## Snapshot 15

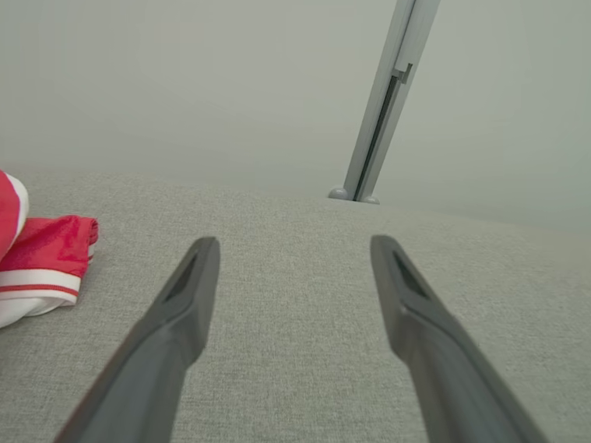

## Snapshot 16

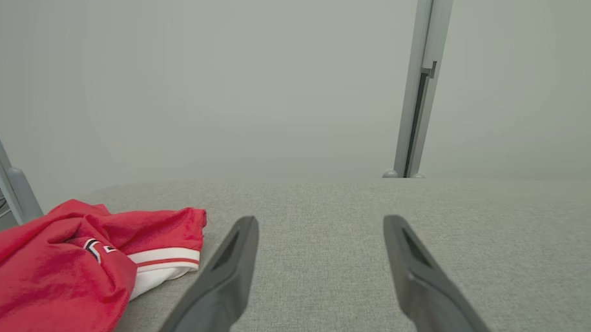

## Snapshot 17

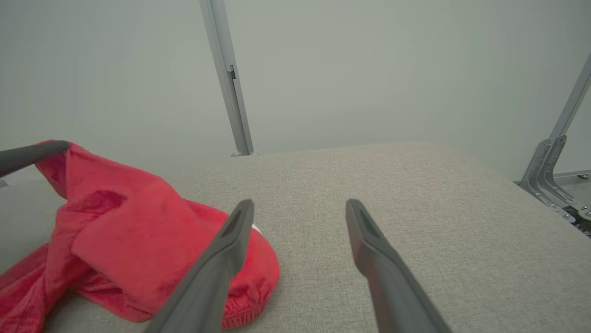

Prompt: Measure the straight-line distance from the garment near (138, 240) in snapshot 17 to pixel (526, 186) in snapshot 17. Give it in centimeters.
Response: 110.1

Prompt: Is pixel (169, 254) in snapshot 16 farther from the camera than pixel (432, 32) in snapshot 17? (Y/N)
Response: N

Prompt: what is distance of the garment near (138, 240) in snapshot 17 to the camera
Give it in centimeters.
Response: 15.6

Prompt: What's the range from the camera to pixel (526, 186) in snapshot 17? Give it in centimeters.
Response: 76.1

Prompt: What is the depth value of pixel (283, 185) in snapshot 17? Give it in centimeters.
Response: 33.5

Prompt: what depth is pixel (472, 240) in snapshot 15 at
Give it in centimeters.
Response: 42.4

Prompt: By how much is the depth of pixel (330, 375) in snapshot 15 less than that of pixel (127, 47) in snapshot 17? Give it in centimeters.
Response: 37.0

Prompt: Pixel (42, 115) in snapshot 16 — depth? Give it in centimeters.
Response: 78.2

